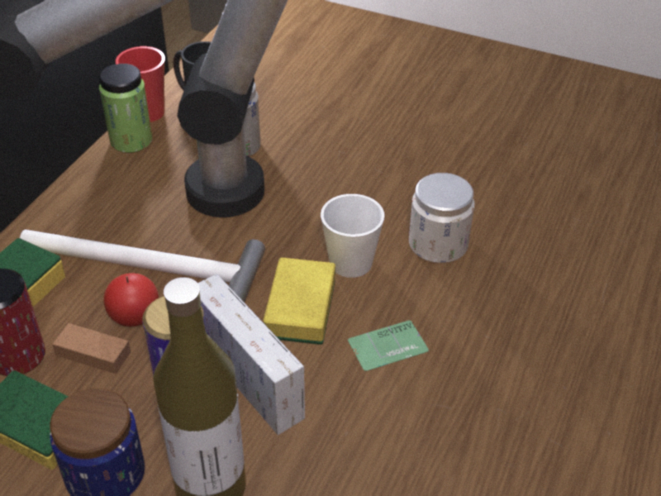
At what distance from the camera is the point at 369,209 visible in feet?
4.003

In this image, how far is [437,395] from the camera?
109.2cm

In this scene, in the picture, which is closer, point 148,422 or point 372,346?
point 148,422

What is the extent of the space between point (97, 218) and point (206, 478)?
0.508 meters

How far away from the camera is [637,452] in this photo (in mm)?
1038

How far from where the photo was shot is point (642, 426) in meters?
1.063

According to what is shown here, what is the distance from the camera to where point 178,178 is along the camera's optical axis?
137.4 cm

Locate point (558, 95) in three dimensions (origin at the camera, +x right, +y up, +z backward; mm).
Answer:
(372, 249, -1533)

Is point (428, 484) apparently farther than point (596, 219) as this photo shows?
No

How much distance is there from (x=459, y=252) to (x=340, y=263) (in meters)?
0.161

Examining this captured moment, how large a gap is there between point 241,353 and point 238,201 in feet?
1.046

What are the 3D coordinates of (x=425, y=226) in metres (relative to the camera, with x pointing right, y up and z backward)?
(0.123, 0.027, -1.209)

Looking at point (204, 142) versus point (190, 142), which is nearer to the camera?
point (204, 142)

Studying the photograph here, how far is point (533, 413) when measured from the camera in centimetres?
107.5

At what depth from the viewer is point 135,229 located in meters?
1.294

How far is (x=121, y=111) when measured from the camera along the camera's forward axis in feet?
4.450

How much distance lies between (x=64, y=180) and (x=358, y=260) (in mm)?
469
